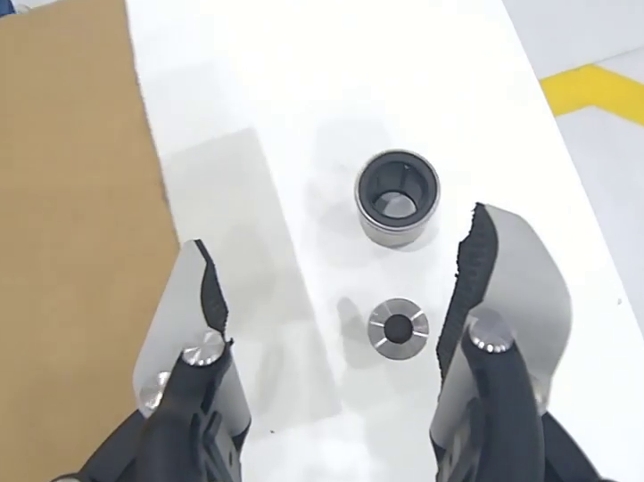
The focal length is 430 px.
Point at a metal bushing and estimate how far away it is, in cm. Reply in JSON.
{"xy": [396, 186], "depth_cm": 30.7}
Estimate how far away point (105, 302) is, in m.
0.163
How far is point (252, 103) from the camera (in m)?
0.350
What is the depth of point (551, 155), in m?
0.320
